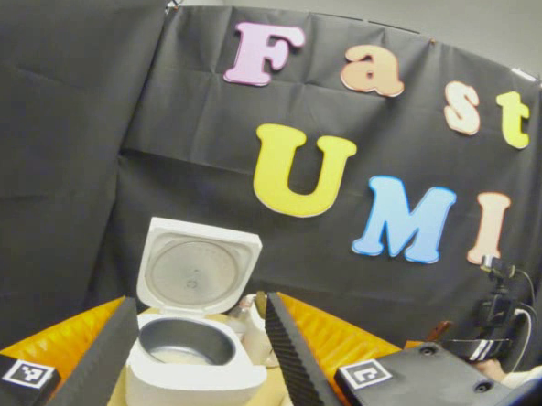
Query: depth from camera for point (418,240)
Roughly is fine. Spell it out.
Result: one hundred two centimetres
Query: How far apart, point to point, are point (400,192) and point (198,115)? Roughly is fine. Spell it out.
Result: eighty-six centimetres
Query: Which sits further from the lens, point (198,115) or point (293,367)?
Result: point (198,115)
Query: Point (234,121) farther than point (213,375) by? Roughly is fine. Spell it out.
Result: sixty-six centimetres
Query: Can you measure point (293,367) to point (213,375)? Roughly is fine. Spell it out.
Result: forty-three centimetres
